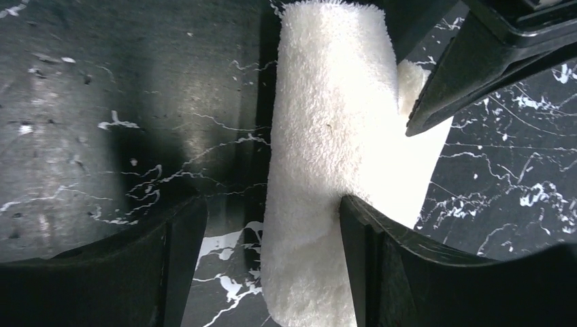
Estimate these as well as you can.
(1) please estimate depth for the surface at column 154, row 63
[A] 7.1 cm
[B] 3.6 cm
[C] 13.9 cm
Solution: C
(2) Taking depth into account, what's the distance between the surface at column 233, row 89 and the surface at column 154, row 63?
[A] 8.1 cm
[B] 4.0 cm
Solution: B
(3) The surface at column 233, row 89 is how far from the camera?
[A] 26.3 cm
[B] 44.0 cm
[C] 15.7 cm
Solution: C
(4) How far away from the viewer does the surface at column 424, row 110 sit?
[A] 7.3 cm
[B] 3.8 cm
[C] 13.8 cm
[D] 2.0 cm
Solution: C
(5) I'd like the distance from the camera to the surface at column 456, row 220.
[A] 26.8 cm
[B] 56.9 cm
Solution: A
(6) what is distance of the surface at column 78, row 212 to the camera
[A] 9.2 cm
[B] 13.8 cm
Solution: B
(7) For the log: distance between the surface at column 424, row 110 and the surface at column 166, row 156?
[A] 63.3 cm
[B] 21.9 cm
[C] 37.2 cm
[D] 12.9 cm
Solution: D
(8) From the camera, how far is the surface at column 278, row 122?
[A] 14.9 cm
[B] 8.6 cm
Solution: A
